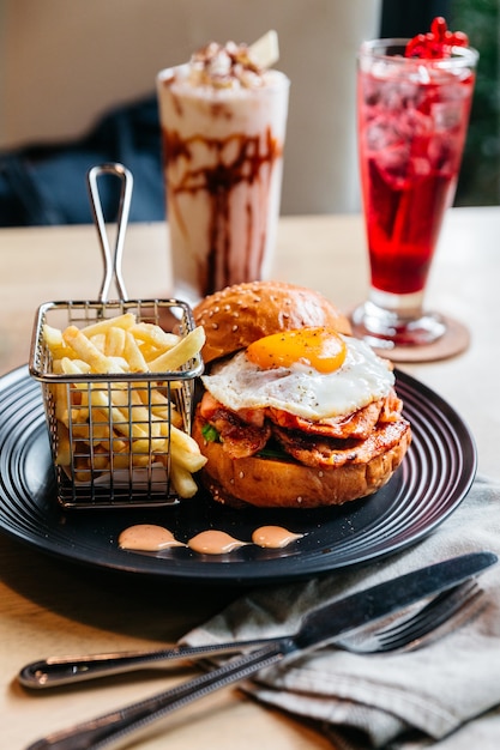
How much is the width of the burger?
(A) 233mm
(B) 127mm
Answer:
B
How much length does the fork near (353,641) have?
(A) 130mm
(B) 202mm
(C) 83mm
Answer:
B
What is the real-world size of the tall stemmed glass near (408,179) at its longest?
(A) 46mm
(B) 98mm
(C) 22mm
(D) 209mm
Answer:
D
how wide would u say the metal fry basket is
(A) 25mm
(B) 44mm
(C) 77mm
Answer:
C
